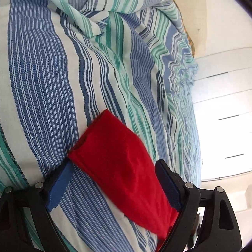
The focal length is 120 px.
Depth to the bedspread at pixel (34, 93), please.
=> 6.1 cm.
How far does point (32, 89) lie from the point of view of this shot?
=> 6.0 cm.
Identify the one closer to the camera: point (89, 213) or point (113, 36).
=> Point (89, 213).
Say which is nearer to the lens: point (62, 216) or the red sleeve at pixel (121, 168).
=> Point (62, 216).
Distance to point (156, 95) exceeds distance to point (104, 215) by how much?
=> 16.0 cm.
Where along the depth axis is point (36, 175), counting from the camera?
=> 5.6 cm.
